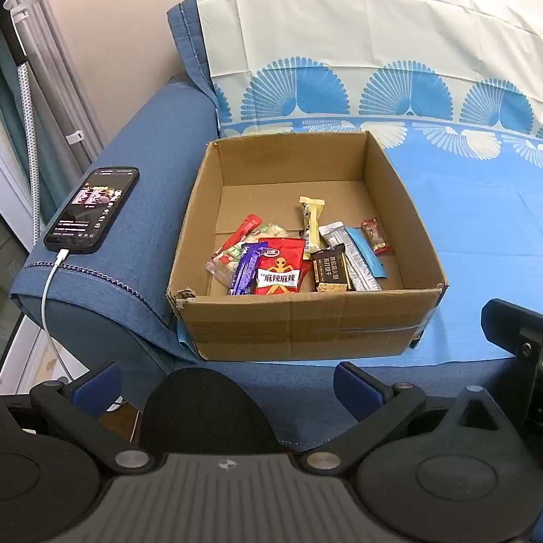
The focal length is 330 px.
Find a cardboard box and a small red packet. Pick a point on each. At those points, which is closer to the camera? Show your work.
Cardboard box: pixel (260, 175), depth ≈ 57.0 cm
Small red packet: pixel (279, 266), depth ≈ 41.4 cm
Comparison: 41.4 < 57.0
Answer: small red packet
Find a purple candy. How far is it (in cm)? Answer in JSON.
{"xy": [245, 271], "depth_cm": 40.4}
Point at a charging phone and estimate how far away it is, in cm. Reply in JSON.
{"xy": [82, 224], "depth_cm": 35.7}
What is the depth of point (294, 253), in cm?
41.8
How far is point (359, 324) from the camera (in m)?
0.319
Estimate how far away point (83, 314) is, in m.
0.320
